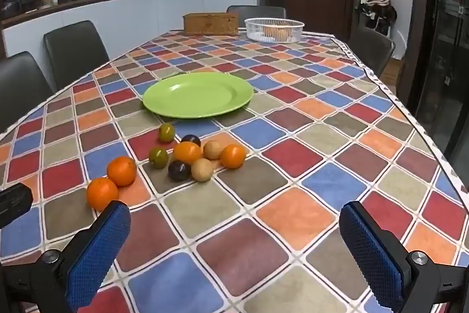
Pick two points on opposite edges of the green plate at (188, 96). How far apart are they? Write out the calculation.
True size ≈ 22.1 cm
Edges: (143, 97), (253, 92)
Size in pixels = √((253 - 143)² + (97 - 92)²) = 110 px
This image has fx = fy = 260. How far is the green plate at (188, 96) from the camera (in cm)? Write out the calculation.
Distance from the camera = focal length · true size / size in pixels = 260 · 22.1 / 110 = 52.2 cm
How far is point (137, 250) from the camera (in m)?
0.22
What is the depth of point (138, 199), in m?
0.28
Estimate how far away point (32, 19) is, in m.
0.84
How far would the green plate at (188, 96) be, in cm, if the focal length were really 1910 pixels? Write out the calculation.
Distance from the camera = focal length · true size / size in pixels = 1910 · 22.1 / 110 = 383.7 cm
